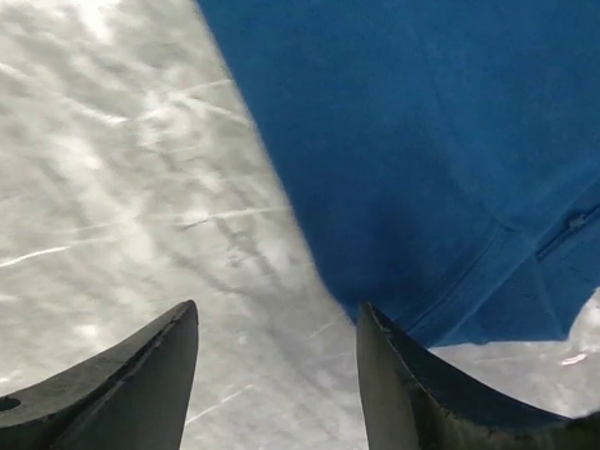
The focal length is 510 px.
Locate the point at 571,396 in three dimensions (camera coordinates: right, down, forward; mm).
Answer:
(109, 69, 199)

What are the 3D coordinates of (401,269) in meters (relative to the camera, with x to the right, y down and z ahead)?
(0.033, 0.014, 0.163)

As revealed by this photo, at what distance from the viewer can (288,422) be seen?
8.06 inches

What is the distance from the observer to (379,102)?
0.143 metres

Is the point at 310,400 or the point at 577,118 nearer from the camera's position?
the point at 577,118

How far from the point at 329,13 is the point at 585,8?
0.065 metres

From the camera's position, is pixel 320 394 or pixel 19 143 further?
pixel 320 394

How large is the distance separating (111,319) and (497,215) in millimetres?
138

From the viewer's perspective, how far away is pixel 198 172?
15.9cm

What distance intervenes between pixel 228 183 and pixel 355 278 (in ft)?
0.171

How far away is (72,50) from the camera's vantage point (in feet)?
0.470

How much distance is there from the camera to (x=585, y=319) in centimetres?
18.3

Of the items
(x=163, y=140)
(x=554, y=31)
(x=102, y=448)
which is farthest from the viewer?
(x=163, y=140)

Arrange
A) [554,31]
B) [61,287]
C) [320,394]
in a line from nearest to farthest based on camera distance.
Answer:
[554,31] < [61,287] < [320,394]

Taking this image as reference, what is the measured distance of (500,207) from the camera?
15.2 centimetres

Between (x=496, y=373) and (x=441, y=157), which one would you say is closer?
(x=441, y=157)

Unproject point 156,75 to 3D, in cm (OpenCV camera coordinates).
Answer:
(-4.1, -4.3, 14.6)

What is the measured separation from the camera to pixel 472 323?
16.4 cm

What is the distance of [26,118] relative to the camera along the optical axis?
151 millimetres

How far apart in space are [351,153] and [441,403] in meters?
0.090

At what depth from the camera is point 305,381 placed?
195 millimetres

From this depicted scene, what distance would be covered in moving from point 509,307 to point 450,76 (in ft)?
0.248

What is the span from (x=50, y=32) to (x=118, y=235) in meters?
0.064
